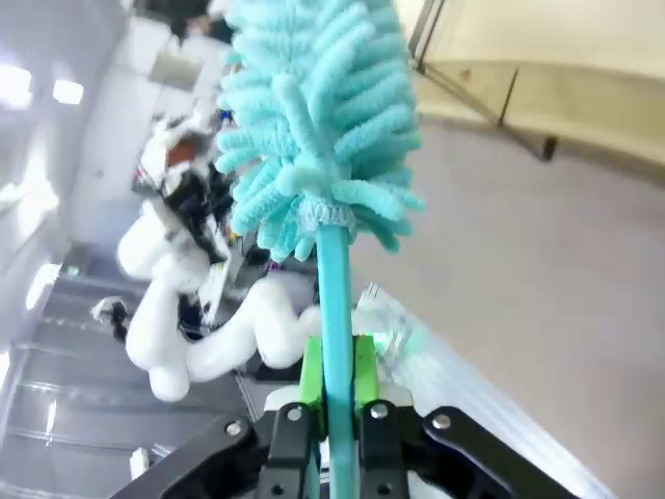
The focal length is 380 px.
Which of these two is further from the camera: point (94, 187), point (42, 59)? point (94, 187)
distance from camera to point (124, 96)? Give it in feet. 17 ft
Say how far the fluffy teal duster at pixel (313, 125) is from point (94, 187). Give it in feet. 22 ft
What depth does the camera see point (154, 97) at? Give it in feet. 17 ft
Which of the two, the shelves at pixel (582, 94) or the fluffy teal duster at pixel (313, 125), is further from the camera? the shelves
